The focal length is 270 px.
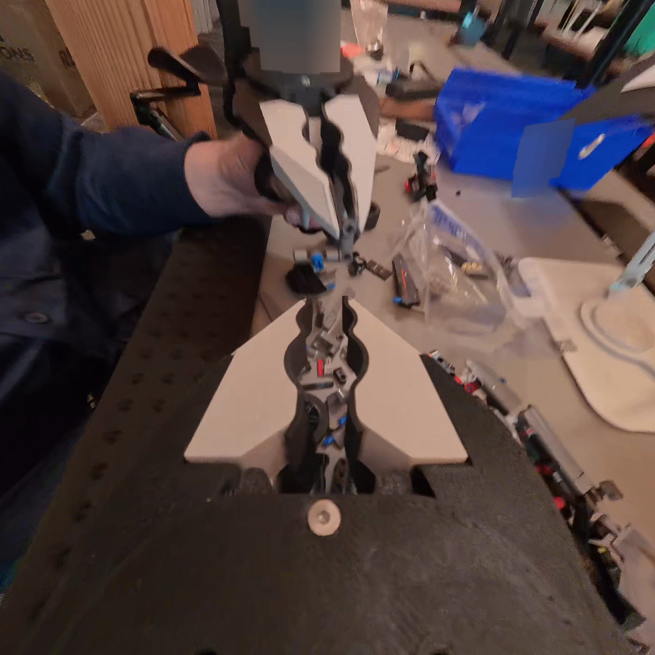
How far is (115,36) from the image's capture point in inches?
18.02

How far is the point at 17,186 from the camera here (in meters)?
0.259

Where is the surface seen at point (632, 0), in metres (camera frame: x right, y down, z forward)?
(0.727, -0.778, 0.654)

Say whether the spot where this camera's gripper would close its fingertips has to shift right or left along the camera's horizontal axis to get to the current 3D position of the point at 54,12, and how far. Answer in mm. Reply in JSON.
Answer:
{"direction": "left", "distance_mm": 435}

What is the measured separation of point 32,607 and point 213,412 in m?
0.183

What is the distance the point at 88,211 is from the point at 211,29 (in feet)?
17.238

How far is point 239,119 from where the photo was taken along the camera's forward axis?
0.166 meters

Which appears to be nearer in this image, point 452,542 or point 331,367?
point 452,542

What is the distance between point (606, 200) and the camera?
50.2 cm

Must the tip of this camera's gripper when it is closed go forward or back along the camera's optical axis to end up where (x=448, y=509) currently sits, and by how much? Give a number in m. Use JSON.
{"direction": "back", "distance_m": 0.102}

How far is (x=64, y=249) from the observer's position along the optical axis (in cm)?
36.0

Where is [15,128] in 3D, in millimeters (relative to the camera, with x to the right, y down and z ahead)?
(-292, -186, 257)

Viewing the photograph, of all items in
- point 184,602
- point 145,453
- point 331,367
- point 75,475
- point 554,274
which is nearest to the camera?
point 184,602

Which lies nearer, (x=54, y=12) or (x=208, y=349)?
(x=208, y=349)

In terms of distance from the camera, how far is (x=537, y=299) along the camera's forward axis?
0.940 feet

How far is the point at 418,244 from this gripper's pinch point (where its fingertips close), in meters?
0.210

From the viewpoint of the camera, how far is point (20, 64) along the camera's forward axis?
1750 mm

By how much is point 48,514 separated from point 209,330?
0.148 meters

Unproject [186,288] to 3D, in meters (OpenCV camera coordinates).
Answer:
(-0.137, -0.038, 0.268)

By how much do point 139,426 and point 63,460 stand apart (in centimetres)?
17.6

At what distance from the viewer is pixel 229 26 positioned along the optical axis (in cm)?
94.6

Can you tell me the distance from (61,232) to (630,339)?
67.4cm

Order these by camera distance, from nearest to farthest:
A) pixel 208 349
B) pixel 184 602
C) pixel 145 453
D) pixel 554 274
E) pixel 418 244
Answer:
pixel 184 602 < pixel 145 453 < pixel 208 349 < pixel 418 244 < pixel 554 274

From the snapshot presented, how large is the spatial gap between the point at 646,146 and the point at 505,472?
9.975 feet

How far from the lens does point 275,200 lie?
204 millimetres

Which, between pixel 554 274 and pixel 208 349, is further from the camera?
pixel 554 274

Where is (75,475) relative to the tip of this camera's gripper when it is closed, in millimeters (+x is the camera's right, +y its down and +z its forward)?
(-160, 109, 22)
